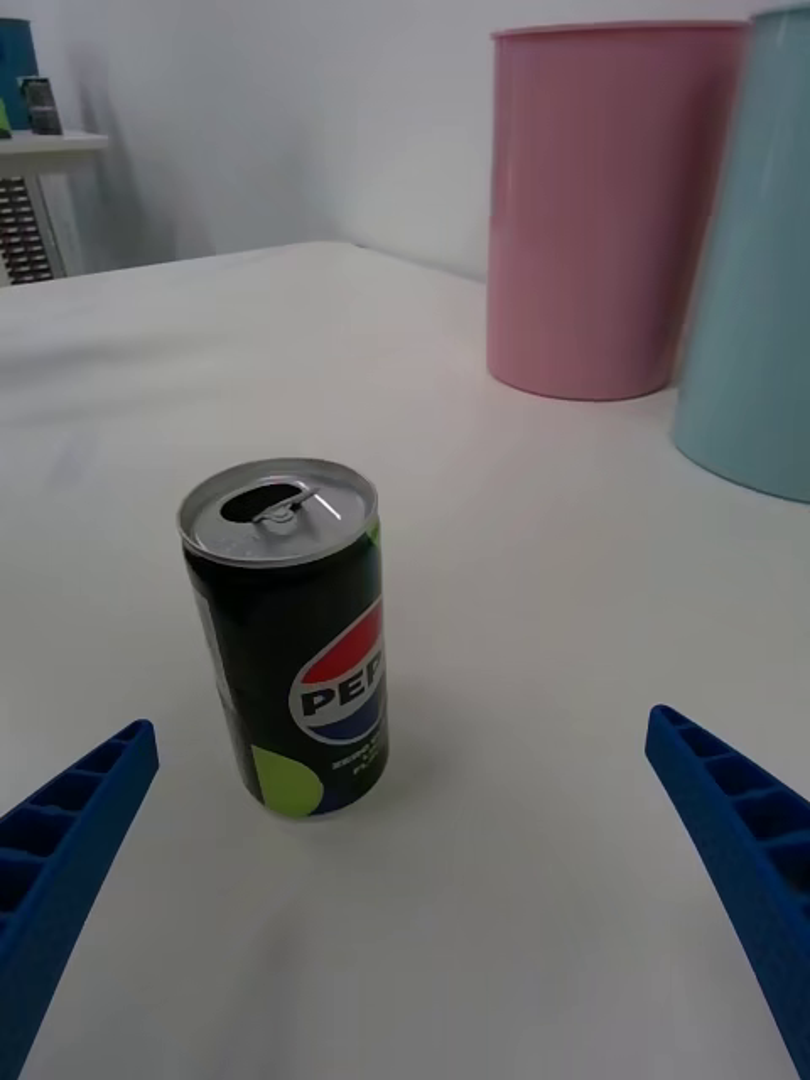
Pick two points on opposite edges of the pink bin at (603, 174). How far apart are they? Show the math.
Real size ≈ 14.1 cm
Edges: (492, 206), (708, 212)
Apparent size = √((708 − 492)² + (212 − 206)²) = 216 px
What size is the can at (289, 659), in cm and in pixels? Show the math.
Real size ≈ 11.3 cm
Edges: (274, 459), (301, 816)
Apparent size = √((301 − 274)² + (816 − 459)²) = 358 px
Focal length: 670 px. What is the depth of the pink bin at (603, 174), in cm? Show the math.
Depth = focal length × real size ÷ apparent size = 670 × 14.1 ÷ 216 = 43.7 cm
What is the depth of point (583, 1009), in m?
0.17
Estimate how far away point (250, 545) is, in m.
0.16
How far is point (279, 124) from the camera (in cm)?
101.9
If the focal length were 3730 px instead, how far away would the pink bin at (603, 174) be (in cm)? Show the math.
Depth = focal length × real size ÷ apparent size = 3730 × 14.1 ÷ 216 = 243.5 cm
